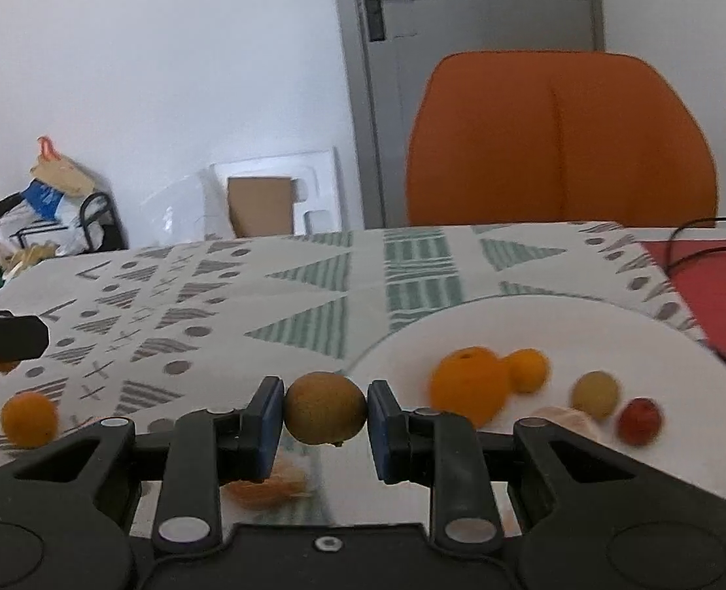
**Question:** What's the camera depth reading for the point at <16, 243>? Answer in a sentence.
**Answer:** The estimated depth of the point at <16, 243> from the camera is 1743 millimetres.

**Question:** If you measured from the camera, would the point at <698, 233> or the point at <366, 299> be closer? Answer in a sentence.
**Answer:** Looking at the point at <698, 233> and the point at <366, 299>, what sits nearer the lens is the point at <366, 299>.

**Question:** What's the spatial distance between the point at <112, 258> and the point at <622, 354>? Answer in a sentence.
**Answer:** Taking depth into account, the point at <112, 258> and the point at <622, 354> are 505 millimetres apart.

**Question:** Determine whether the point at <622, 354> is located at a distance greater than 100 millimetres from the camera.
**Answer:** yes

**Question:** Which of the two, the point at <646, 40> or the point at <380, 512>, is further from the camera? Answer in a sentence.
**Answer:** Of the point at <646, 40> and the point at <380, 512>, the one farther from the camera is the point at <646, 40>.

